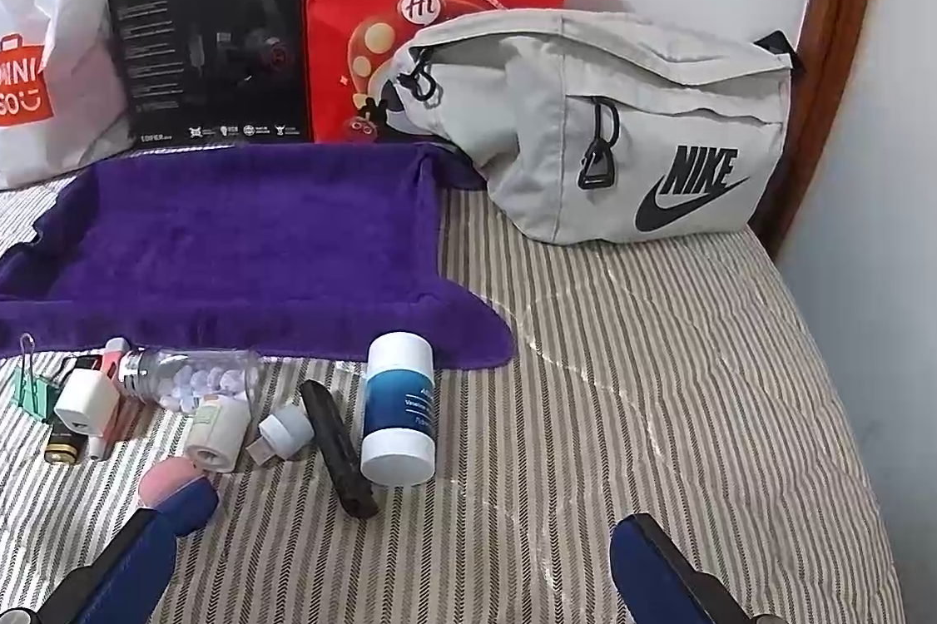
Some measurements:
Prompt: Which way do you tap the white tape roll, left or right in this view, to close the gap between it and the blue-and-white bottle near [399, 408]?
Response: Right

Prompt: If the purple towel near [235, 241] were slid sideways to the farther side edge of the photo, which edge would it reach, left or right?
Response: Right

